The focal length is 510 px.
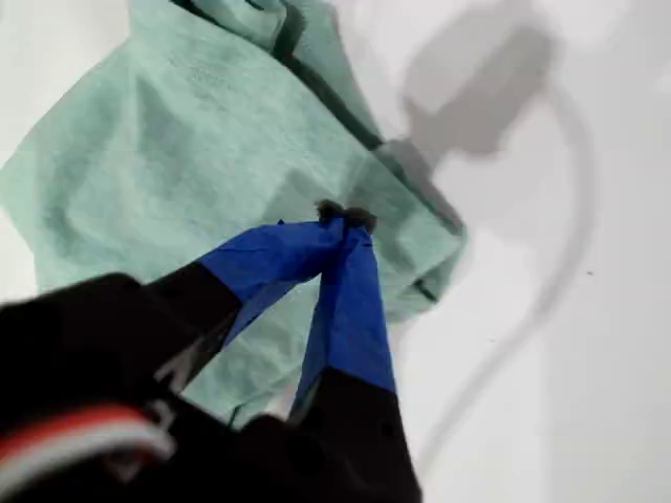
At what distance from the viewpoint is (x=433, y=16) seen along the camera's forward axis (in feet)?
0.556

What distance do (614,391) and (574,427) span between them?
0.067 ft

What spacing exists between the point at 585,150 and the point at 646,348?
71 mm

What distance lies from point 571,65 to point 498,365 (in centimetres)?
10.7

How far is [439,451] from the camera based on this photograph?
0.213m

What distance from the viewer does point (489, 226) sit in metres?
0.182

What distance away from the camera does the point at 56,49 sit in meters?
0.245

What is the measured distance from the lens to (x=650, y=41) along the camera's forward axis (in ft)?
0.497

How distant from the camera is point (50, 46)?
24.6cm

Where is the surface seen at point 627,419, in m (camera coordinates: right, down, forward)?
(0.104, 0.059, 0.184)

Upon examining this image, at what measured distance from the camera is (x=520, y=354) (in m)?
0.191

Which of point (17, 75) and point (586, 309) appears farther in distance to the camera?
point (17, 75)

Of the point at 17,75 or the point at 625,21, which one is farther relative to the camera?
the point at 17,75

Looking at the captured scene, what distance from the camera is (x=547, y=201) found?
17.3 centimetres

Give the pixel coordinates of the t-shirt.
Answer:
[158, 158]

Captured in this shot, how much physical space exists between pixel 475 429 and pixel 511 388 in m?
0.024

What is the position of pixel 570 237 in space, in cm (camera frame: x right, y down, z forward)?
(8.0, -0.5, 17.4)
